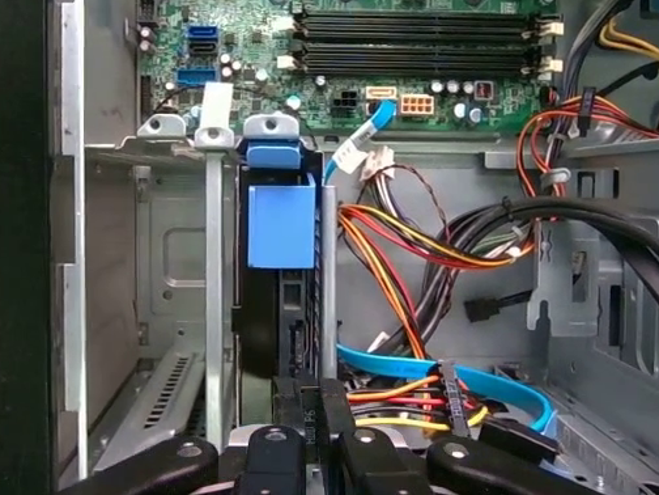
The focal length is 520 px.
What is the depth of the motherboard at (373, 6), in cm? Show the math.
Actual size: about 24.5 cm
Edges: (139, 6), (555, 6)
Size in pixels = 555 - 139 = 416 px
Distance = focal length * actual size / size in pixels = 520 * 24.5 / 416 = 30.6 cm
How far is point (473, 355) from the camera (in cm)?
32.7
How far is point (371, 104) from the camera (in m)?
0.298
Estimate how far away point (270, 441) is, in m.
0.112
